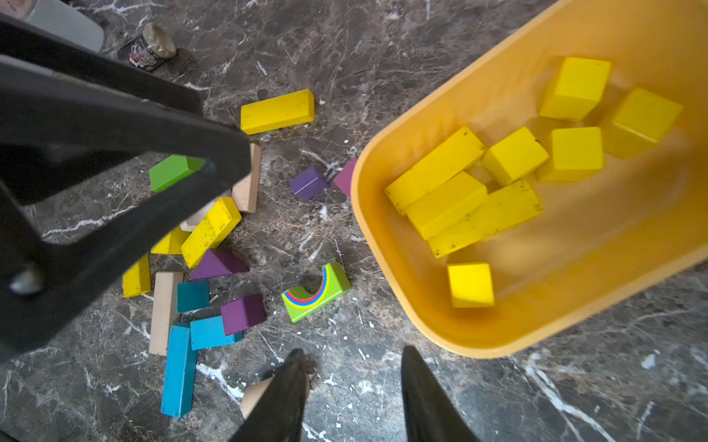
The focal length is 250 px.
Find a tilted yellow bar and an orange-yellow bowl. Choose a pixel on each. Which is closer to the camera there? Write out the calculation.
Tilted yellow bar: pixel (210, 231), depth ≈ 28.0 cm
Orange-yellow bowl: pixel (478, 350), depth ≈ 15.4 cm
Comparison: 15.4 < 28.0
Closer: orange-yellow bowl
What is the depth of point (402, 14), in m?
0.273
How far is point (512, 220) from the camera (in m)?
0.199
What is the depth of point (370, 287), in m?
0.245
